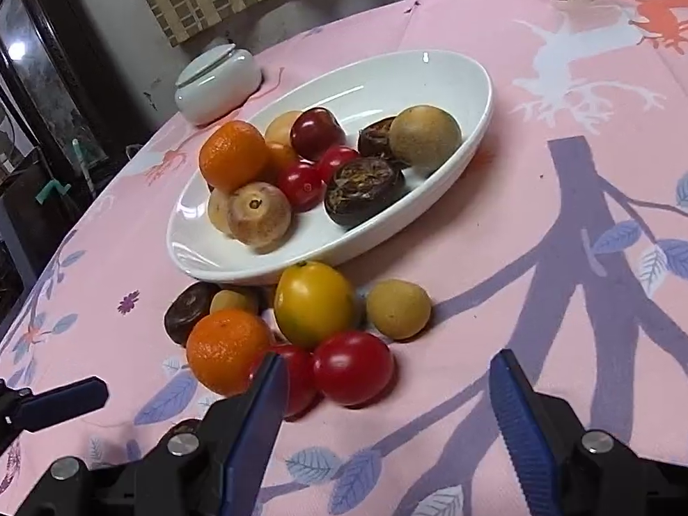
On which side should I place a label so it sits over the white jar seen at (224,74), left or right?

Left.

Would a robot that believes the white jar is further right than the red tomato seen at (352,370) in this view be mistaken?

Yes.

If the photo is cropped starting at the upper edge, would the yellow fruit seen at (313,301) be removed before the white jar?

No.

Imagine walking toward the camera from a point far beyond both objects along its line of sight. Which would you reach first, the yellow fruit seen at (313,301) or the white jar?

The white jar.

